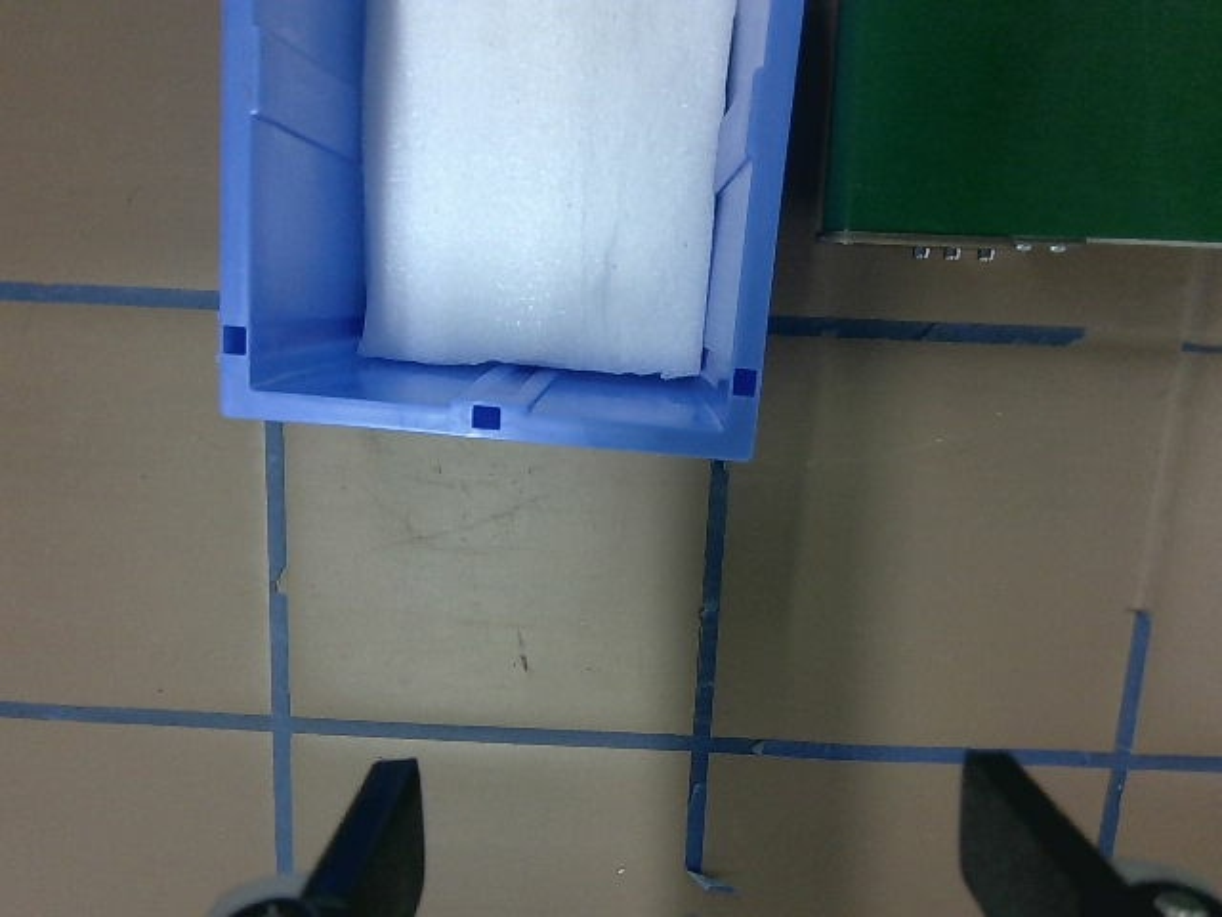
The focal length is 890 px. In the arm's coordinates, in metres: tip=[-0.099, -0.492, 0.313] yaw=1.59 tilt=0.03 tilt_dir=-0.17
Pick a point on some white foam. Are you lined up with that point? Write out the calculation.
White foam: pixel (541, 132)
Spot straight below the gripper: (647, 485)
Offset right in the image ≈ -0.047 m
Offset up in the image ≈ 0.173 m
Image right, in the arm's axes = (cos(yaw), sin(yaw)) = (cos(1.59), sin(1.59)) = (-0.019, 1.000)
Image up, in the arm's axes = (-sin(yaw), cos(yaw)) = (-1.000, -0.019)
Move = offset right × image right + offset up × image up = -0.047 × (-0.019, 1.000) + 0.173 × (-1.000, -0.019) = (-0.172, -0.050) m
New position = tip + move = (-0.099, -0.492) + (-0.172, -0.050) = (-0.271, -0.542) m
Distance to move = √((-0.172)² + (-0.050)²) = 0.179 m
Lined up (within 0.02 m)? 0.179 ≥ 0.02, so no
